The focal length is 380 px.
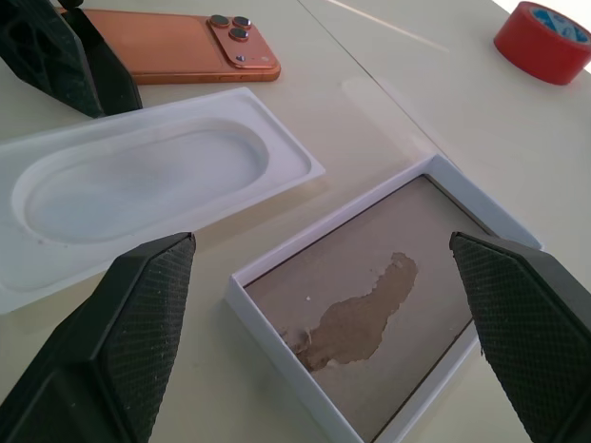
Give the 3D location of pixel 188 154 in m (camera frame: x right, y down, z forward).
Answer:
(-0.066, -0.041, 0.231)

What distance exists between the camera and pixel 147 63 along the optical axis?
0.830 ft

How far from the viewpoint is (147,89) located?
0.248 m

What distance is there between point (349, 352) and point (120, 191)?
0.146 m

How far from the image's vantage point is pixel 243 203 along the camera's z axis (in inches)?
8.60

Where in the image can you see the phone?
(173,59)

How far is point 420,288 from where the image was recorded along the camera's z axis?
215 millimetres

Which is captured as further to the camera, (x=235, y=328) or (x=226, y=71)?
(x=226, y=71)

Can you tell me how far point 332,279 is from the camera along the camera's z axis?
0.664ft

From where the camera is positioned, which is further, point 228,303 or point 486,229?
point 486,229

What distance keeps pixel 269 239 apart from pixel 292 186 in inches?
1.70

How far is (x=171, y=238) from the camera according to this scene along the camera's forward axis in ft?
0.303

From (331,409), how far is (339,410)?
0.017 meters

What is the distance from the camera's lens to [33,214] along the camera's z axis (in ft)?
0.588

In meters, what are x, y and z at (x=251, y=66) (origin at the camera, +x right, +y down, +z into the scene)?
(-0.033, -0.119, 0.284)

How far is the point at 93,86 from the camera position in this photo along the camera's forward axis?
0.171m

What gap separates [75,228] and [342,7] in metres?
0.401

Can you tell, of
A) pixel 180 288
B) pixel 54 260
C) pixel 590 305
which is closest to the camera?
pixel 590 305
